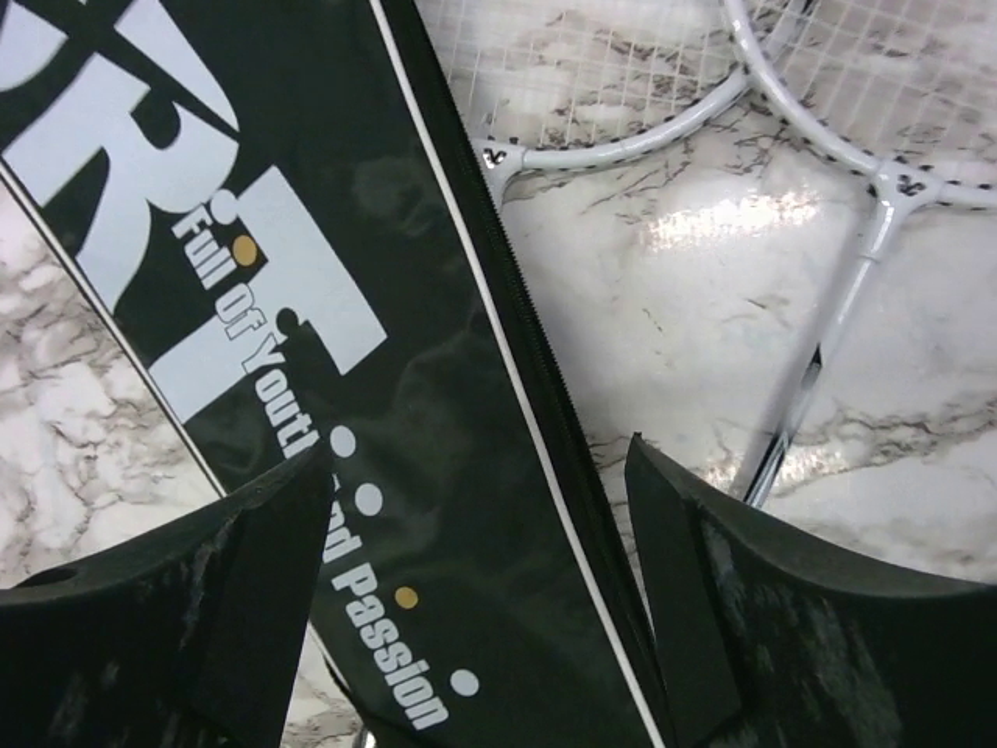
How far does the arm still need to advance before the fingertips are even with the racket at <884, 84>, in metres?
Around 0.125 metres to go.

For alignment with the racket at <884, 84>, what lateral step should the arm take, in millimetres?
Just about 136 millimetres right.

